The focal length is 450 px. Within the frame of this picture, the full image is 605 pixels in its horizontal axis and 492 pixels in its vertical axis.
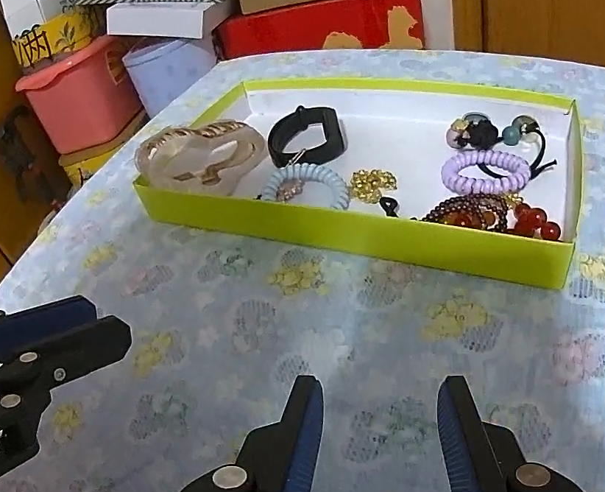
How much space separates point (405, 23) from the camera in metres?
0.794

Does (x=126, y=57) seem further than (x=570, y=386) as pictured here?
Yes

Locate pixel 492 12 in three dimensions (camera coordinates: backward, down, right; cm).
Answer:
(-84.9, -53.1, 40.0)

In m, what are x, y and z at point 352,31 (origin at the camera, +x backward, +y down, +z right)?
(-0.812, -0.420, 0.083)

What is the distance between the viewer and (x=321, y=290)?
0.769 ft

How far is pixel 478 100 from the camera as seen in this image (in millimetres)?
298

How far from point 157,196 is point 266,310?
0.120 metres

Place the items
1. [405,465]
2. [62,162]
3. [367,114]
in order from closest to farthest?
[405,465], [367,114], [62,162]

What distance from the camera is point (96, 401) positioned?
21.7cm

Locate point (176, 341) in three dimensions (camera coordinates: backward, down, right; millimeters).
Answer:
(-234, 50, -69)

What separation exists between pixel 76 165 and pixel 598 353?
992mm

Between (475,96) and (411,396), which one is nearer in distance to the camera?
(411,396)

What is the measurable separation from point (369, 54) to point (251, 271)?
0.313 m

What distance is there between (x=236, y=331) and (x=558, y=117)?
25.5cm

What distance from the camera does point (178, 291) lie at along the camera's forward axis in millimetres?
261

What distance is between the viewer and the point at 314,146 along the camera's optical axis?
0.334 meters

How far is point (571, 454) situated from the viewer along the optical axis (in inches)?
5.53

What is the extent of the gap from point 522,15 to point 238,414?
101.8 cm

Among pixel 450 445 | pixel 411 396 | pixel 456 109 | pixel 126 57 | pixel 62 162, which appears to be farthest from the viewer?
pixel 62 162

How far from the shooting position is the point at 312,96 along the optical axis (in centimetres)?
36.3

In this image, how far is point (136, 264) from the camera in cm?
29.0

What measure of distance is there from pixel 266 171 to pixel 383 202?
0.104 metres

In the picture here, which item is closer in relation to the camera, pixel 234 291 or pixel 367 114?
pixel 234 291
